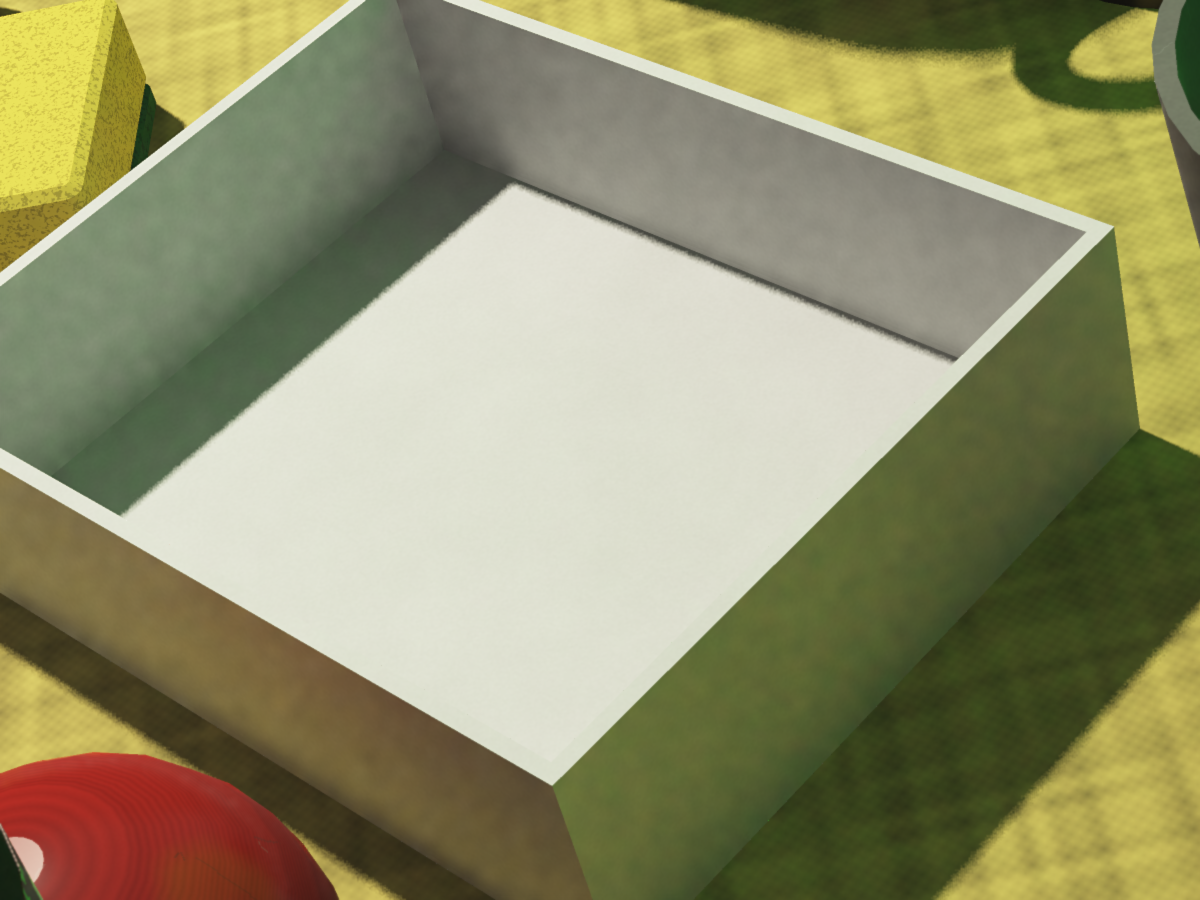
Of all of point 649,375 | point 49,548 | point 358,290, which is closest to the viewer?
point 49,548

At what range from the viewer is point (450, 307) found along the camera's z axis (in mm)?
553

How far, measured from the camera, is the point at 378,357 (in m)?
0.55

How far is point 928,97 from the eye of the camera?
0.57 meters

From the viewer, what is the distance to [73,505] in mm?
470

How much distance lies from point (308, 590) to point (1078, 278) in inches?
5.63

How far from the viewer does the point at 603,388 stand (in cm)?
52.6

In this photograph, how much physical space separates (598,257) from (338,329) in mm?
51

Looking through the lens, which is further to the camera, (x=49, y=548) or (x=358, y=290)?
(x=358, y=290)

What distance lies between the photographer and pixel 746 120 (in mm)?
510

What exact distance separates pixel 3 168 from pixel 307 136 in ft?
0.20

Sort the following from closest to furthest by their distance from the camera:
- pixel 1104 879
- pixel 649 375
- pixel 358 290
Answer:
pixel 1104 879, pixel 649 375, pixel 358 290

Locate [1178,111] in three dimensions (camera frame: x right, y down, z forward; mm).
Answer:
(74, -43, 371)

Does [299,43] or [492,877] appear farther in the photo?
[299,43]

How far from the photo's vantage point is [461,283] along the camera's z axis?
0.56 meters

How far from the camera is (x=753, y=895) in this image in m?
0.44

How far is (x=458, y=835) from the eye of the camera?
1.452ft

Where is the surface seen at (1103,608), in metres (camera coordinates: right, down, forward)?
(0.080, 0.025, 0.466)

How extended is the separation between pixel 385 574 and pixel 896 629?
9.6 cm

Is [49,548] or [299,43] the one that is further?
[299,43]

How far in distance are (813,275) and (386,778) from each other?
13.4 centimetres

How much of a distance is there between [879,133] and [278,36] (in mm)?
147

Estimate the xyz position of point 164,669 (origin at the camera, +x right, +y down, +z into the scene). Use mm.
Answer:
(-73, 37, 489)
